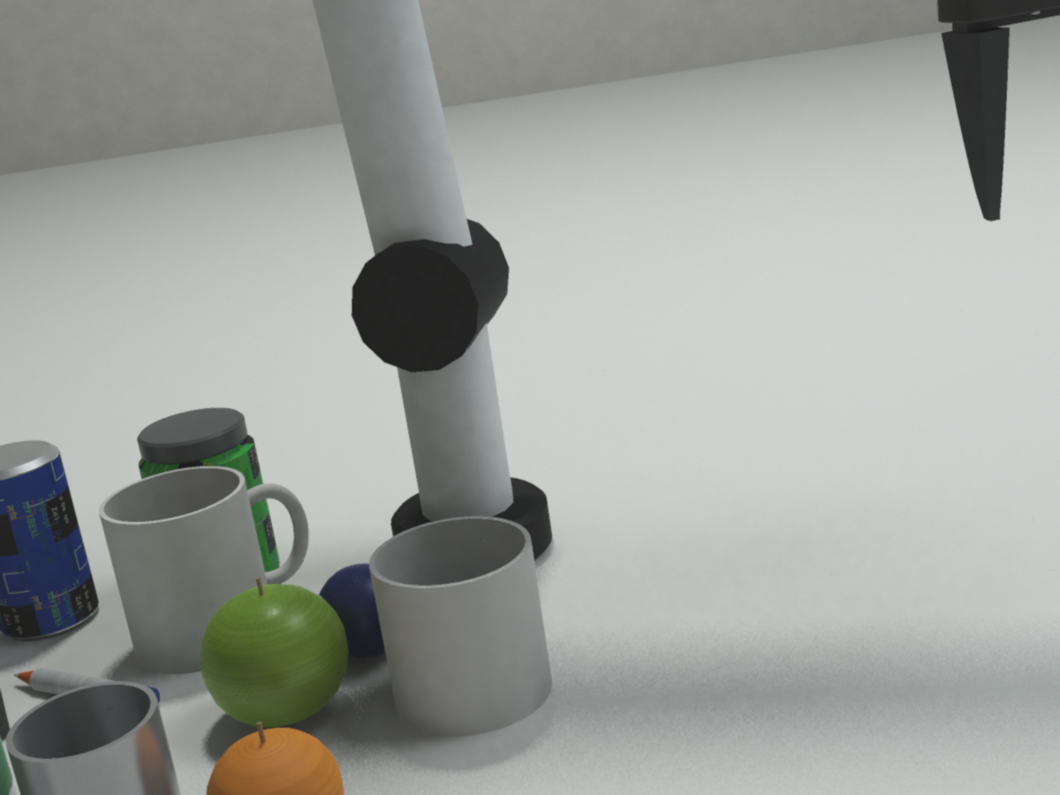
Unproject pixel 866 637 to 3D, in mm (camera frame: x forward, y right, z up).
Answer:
(774, 190, -135)

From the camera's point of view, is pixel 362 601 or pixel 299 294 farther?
pixel 299 294

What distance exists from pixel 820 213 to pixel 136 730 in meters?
1.409

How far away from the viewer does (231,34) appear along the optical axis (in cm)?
365.7

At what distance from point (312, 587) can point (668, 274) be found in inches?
32.11

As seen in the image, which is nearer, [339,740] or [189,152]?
[339,740]

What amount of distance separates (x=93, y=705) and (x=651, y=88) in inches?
120.37

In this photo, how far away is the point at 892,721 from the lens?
69.2 cm

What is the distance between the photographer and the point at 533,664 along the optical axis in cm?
74.2

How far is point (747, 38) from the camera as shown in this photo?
12.552 ft

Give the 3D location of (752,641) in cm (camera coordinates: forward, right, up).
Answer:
(78.6, 12.7, -14.0)

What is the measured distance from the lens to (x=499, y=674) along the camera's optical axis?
72.7 cm

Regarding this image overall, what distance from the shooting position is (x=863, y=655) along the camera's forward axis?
755mm

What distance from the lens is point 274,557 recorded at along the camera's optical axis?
0.956 metres

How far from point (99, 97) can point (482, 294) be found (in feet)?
10.193

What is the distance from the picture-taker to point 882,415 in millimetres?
1098

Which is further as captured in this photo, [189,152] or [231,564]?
[189,152]

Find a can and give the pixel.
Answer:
[41, 547]
